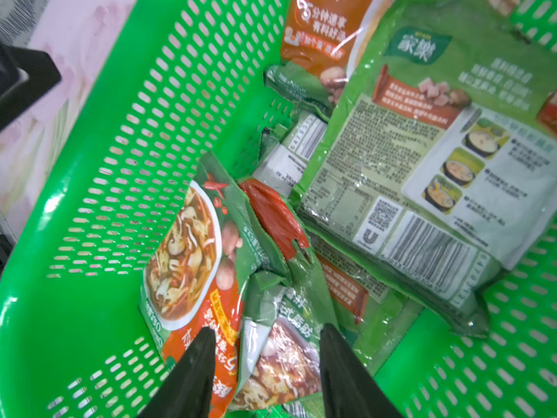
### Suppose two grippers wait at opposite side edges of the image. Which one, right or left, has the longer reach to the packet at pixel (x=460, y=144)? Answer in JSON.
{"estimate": "left"}

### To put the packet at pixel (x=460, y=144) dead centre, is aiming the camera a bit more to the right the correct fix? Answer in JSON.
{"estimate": "yes"}

